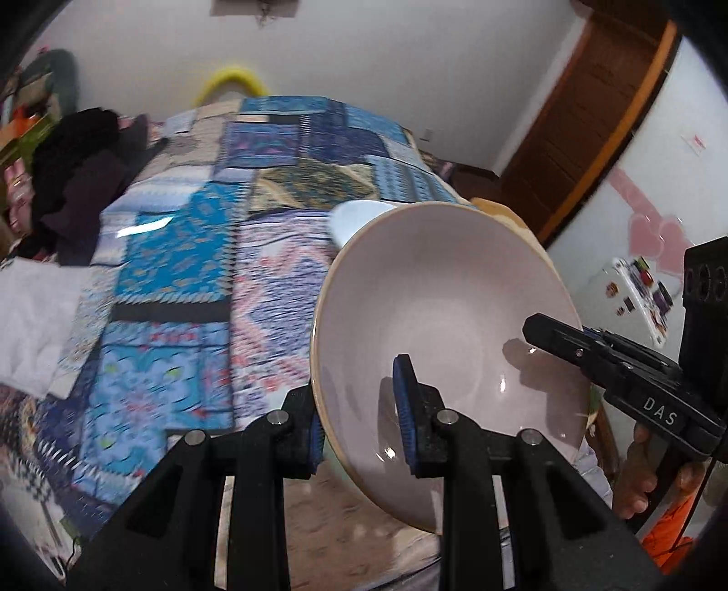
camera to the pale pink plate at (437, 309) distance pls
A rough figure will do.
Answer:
About 6 inches.
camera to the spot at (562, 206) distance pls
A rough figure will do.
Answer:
About 42 inches.
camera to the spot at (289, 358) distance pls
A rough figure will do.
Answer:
About 10 inches.
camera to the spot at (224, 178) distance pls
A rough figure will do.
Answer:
About 16 inches.
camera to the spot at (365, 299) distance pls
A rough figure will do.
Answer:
About 5 inches.
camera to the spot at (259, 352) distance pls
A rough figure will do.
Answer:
About 10 inches.
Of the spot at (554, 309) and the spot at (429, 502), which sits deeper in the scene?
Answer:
The spot at (554, 309).
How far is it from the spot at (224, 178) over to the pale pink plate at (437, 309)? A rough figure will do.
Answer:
About 17 inches.
